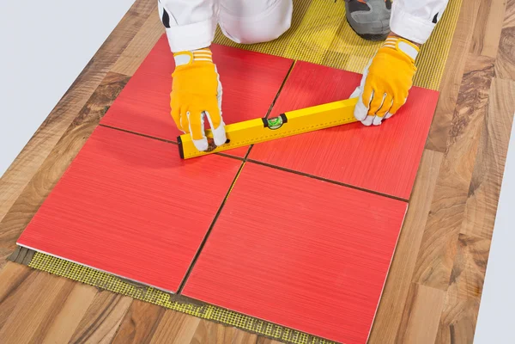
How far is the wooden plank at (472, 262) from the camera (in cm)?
213.5
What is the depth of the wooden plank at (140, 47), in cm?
295.1
